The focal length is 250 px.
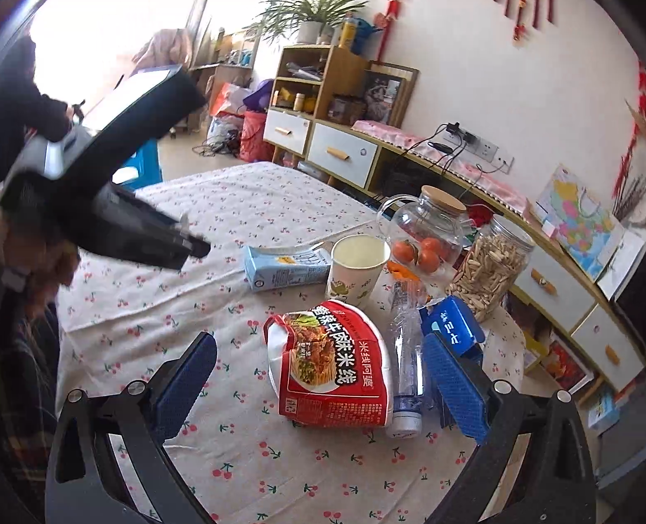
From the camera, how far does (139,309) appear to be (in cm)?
22.3

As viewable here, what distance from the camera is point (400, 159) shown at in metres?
0.942

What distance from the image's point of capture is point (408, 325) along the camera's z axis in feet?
0.768

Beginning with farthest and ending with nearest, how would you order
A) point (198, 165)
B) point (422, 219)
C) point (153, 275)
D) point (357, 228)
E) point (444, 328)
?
point (198, 165)
point (357, 228)
point (422, 219)
point (153, 275)
point (444, 328)

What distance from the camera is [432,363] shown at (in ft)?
0.319

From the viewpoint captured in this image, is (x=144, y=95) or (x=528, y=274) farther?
(x=528, y=274)

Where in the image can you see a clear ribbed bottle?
(406, 366)

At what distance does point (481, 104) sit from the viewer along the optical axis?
79.3 centimetres

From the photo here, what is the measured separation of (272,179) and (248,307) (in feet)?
1.255

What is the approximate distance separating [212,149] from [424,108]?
148.1cm

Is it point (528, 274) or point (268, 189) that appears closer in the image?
point (268, 189)

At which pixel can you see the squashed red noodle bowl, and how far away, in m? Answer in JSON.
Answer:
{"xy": [334, 374], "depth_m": 0.176}

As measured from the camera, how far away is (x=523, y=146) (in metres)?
0.733

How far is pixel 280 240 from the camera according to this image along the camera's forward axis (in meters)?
0.383

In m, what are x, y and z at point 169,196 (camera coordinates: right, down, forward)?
(-0.297, -0.127, 0.419)

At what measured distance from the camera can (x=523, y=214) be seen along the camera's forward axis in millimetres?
649

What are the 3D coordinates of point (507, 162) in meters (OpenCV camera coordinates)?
(0.788, -0.427, 0.811)

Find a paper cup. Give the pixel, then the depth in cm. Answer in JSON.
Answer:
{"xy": [356, 263], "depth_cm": 25.9}

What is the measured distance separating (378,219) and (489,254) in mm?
258

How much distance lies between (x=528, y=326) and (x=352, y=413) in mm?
1030
